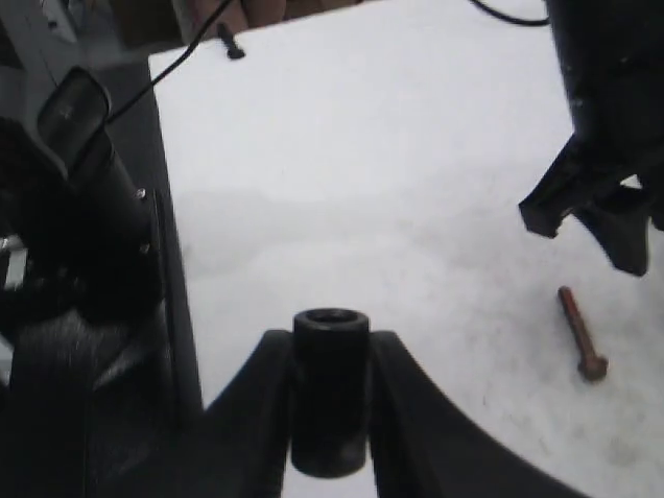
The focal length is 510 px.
How far away from the viewer does the bolt at 579,333 sit? (Unit: metres) Number only.

0.383

From where this photo was taken, how far away is the upright black sleeve at 329,384? (Unit: metres) Number only.

0.106

does the camera sit more than 0.19 m from point 309,424

Nope

Let me know the depth of point 430,111. (Unit: metres) Number only.

0.567

Of point 157,56 and point 613,348, which one is farther from the camera?

point 157,56

What's the depth of point 43,245 in this frame? (Unit: metres) Number only.

0.433

